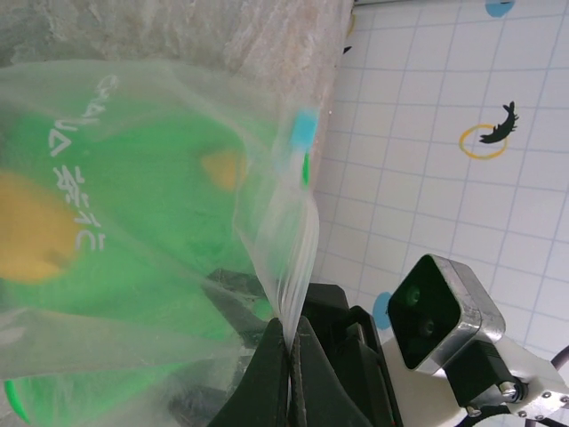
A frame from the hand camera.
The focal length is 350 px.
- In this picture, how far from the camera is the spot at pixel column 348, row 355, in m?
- Depth: 0.181 metres.
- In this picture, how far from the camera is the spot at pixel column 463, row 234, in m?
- Depth: 0.675 metres.
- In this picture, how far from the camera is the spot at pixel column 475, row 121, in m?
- Depth: 0.668 metres.
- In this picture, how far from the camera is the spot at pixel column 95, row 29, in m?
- Depth: 0.320 metres.
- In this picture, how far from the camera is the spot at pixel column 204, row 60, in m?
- Depth: 0.432 metres.
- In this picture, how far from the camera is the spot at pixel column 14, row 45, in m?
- Depth: 0.274 metres.
